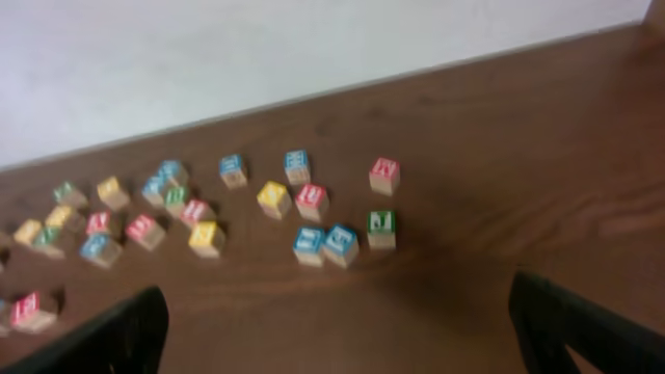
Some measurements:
Judging by depth only, is the spot at (x=499, y=348) nearer to the viewer than the spot at (x=59, y=304)? Answer: Yes
Which of these two is further from the camera: the white wall near (x=259, y=63), the spot at (x=645, y=204)? Answer: white wall near (x=259, y=63)
Who is nearer to the camera, the spot at (x=596, y=112) or the spot at (x=549, y=207)? Answer: spot at (x=549, y=207)
Which is closer to the camera if you compare the spot at (x=420, y=216) and the spot at (x=58, y=104)? Answer: spot at (x=420, y=216)
